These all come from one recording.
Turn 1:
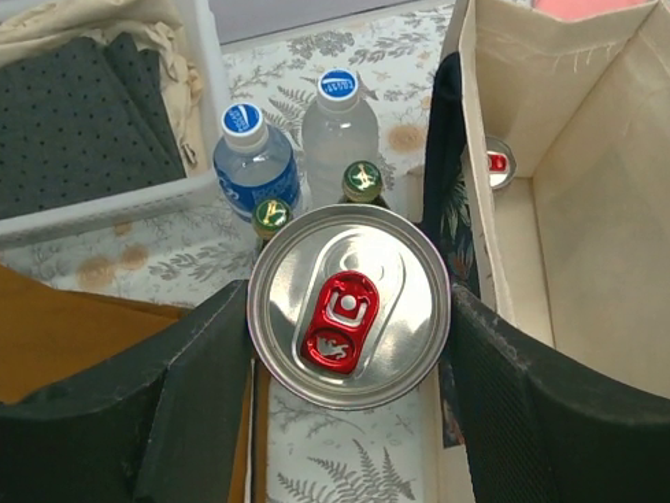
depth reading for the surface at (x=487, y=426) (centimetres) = 10.1
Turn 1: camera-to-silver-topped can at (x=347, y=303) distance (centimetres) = 13.3
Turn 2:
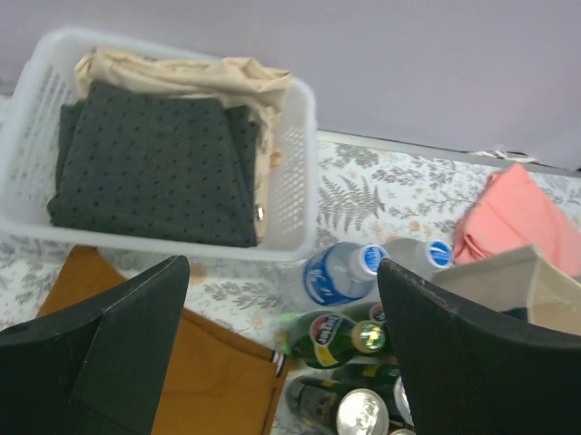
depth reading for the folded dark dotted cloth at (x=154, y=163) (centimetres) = 45.1
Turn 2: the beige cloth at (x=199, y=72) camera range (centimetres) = 45.3
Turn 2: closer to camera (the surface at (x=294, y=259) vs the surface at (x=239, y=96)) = surface at (x=294, y=259)
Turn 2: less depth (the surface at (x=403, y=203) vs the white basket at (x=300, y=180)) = white basket at (x=300, y=180)
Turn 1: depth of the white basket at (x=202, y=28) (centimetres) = 53.6
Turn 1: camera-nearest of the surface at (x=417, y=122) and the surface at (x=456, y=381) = surface at (x=456, y=381)
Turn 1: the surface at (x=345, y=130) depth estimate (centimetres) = 40.9
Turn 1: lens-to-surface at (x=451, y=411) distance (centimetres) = 43.5
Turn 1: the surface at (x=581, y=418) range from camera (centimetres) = 6.0
